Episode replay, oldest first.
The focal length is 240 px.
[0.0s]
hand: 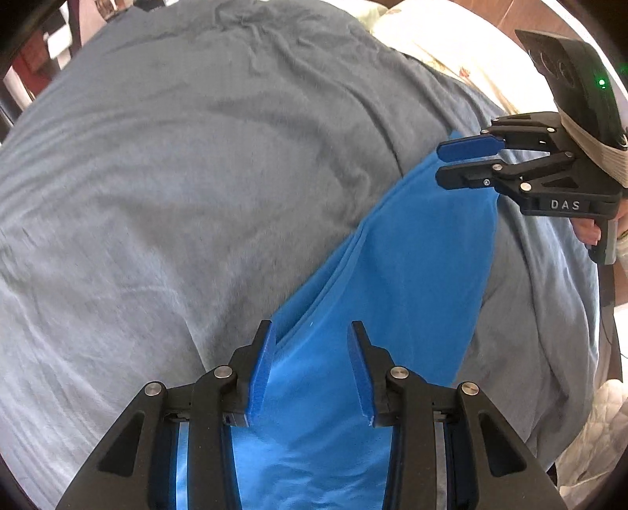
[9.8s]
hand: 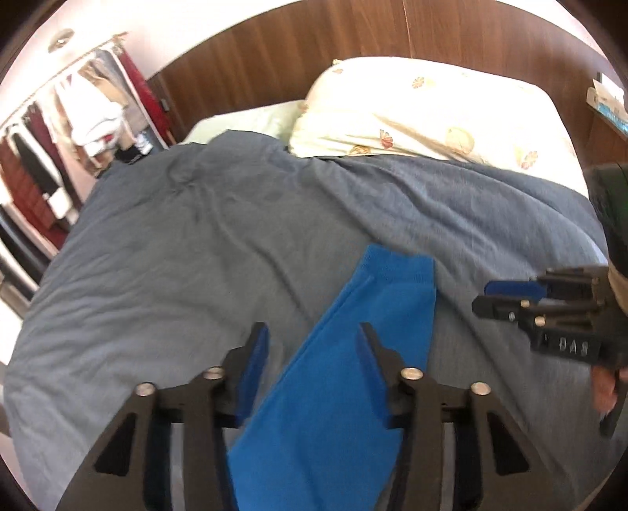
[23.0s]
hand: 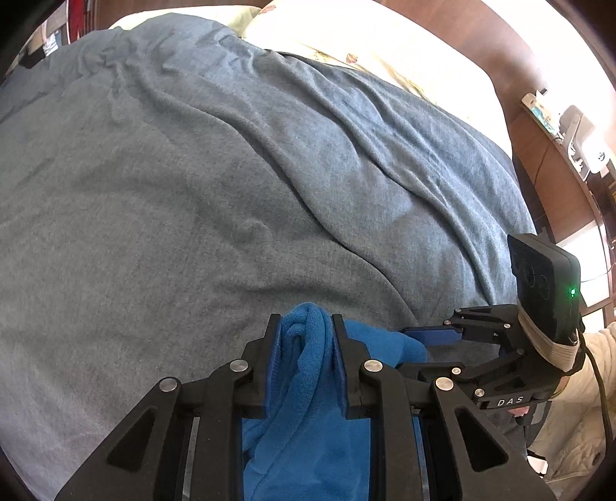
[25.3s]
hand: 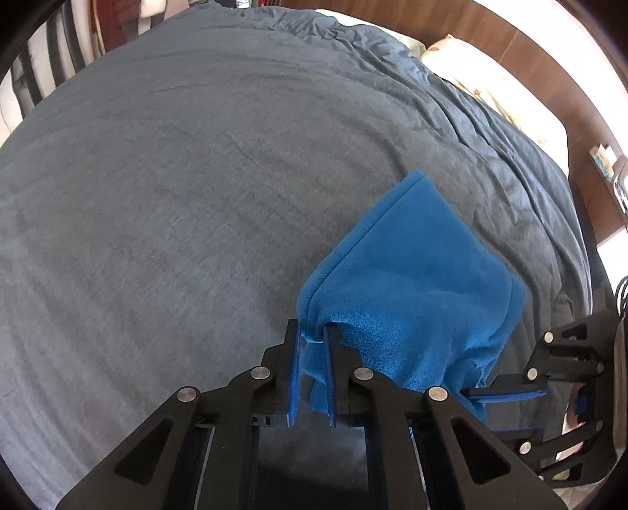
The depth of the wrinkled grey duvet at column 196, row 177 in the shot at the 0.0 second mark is 19.3 cm.
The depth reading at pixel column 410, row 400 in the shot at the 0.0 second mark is 6.2 cm.
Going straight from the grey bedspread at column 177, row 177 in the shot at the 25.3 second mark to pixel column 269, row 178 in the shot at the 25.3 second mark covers 10.8 cm.
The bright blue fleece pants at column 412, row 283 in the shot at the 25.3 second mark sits 15.5 cm from the camera.
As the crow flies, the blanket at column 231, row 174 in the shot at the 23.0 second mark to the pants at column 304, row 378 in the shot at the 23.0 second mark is 16.8 cm.
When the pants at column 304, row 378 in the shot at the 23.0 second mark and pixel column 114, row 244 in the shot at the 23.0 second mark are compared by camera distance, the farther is pixel column 114, row 244 in the shot at the 23.0 second mark.
